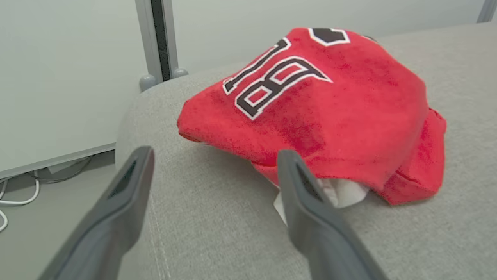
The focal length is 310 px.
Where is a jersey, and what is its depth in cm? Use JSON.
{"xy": [323, 104], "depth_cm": 17.8}
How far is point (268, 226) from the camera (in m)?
0.219
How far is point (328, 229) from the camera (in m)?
0.073
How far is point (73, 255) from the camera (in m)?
0.067
